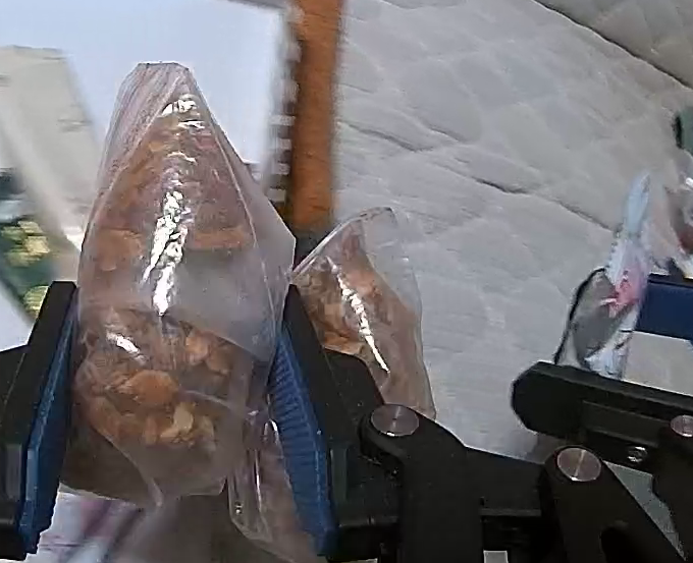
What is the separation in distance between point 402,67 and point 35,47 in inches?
8.64

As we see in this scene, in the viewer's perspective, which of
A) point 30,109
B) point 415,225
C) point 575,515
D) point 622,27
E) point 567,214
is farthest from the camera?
point 622,27

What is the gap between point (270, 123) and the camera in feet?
0.81

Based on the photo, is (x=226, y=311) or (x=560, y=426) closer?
(x=226, y=311)

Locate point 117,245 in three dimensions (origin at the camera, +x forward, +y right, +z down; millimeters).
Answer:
(96, -37, -5)

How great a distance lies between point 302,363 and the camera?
0.09 meters

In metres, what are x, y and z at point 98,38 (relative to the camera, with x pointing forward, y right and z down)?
(0.248, -0.109, -0.108)

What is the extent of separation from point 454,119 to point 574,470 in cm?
31.7

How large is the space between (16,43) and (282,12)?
5.11 inches

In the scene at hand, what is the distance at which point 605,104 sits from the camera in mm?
467

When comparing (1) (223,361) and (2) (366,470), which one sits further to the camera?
(1) (223,361)

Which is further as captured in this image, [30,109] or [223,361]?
[30,109]

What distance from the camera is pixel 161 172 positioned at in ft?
0.33

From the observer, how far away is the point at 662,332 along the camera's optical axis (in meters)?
0.19

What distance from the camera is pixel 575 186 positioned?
38.5 cm

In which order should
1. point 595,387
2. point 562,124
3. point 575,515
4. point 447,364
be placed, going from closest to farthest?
point 575,515 → point 595,387 → point 447,364 → point 562,124

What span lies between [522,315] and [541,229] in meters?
0.06

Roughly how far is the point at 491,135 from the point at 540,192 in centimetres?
4.6

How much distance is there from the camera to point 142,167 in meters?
0.10

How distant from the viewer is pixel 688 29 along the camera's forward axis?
0.54 m

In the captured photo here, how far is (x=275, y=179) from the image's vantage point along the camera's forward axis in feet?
0.70

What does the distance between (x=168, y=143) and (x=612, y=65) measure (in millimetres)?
521

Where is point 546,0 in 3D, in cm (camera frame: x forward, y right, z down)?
(50.5, 19.3, -23.5)
